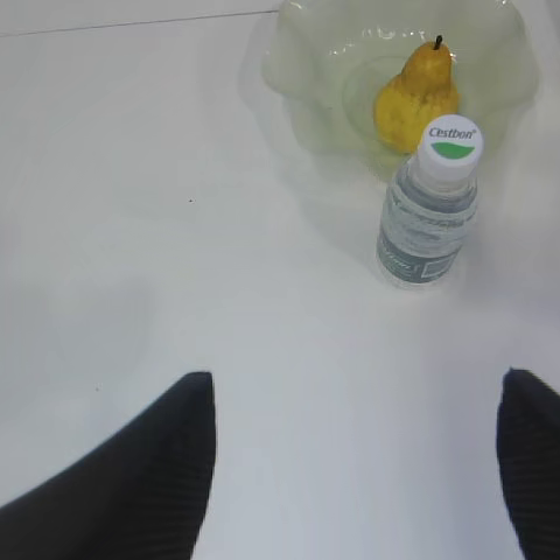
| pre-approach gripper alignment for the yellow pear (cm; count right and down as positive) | (+5.2, -3.5) |
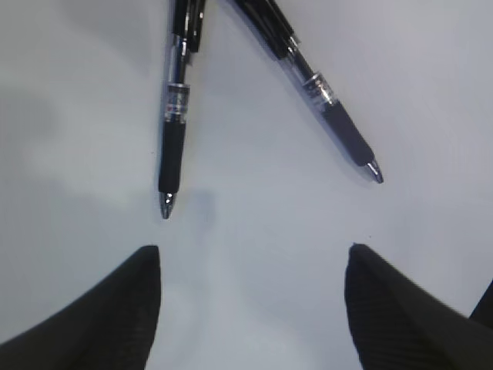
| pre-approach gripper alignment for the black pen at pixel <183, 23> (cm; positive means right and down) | (-3.3, -7.4) |
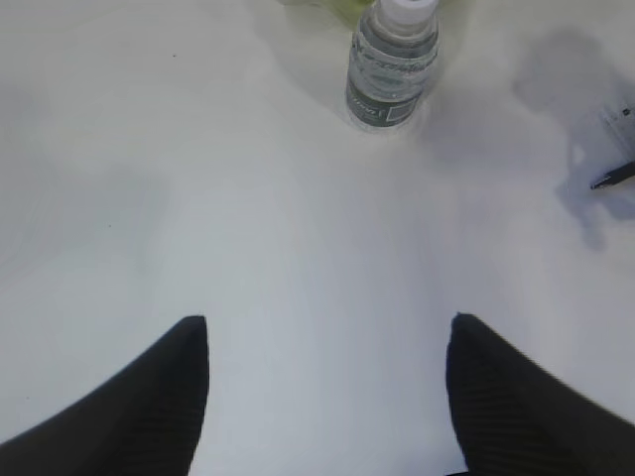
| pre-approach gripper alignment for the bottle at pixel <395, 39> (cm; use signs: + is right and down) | (+4.2, -7.0) |
